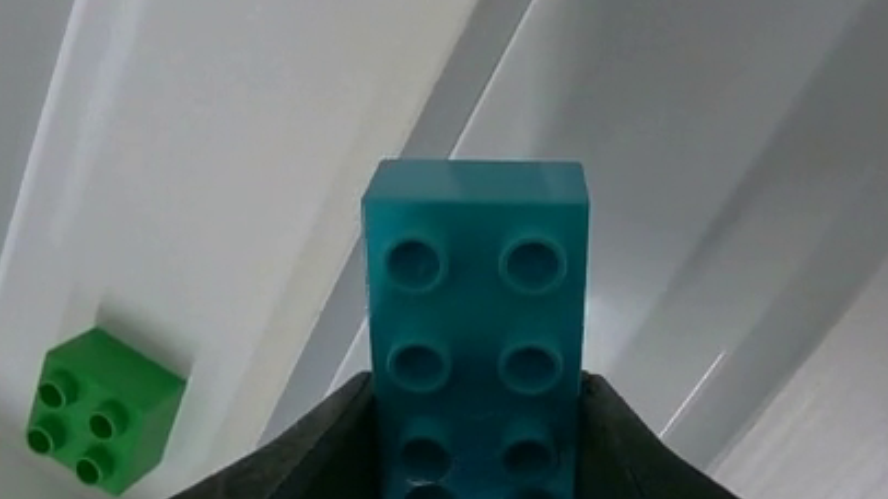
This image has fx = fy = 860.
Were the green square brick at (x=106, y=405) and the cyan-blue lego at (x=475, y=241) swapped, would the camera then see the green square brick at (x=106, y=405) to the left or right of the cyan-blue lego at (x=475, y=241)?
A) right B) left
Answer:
A)
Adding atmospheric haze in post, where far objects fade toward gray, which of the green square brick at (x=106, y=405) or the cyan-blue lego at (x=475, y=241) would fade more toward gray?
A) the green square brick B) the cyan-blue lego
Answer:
A)
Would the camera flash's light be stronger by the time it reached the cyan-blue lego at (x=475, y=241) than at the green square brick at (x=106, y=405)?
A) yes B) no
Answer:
A)
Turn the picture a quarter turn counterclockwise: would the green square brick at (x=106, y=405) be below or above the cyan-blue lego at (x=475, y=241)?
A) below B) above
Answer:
A)
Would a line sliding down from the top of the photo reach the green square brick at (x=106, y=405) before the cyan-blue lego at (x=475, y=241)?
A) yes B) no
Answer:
B)
